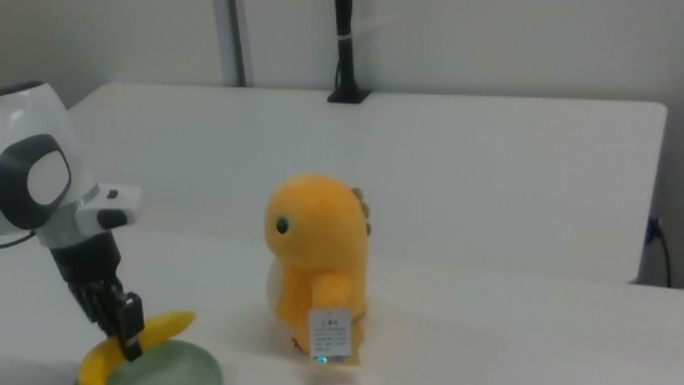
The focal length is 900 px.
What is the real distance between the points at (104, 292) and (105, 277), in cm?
2.0
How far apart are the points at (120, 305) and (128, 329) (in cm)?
4.0
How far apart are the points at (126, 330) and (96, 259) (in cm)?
9.4
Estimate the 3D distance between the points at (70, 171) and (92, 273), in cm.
12.5
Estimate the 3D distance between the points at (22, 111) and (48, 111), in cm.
3.1
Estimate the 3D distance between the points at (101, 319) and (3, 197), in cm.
27.1
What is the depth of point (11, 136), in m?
0.91
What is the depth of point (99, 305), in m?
1.07
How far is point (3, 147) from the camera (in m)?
0.90
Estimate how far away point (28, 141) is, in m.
0.92
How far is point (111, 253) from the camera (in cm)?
104.6
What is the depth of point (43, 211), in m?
0.92
